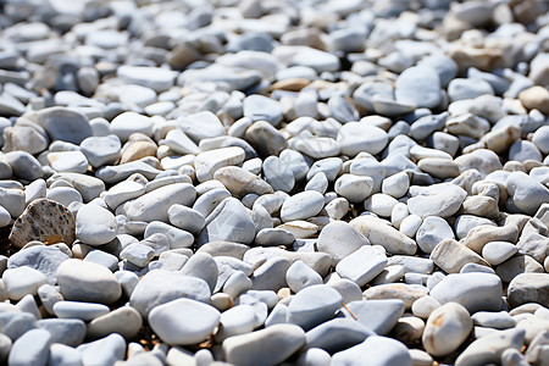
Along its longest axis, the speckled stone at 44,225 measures 3.8 centimeters.
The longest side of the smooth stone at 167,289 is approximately 4.2 centimeters.
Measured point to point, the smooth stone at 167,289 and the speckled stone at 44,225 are 10.4 centimeters apart.
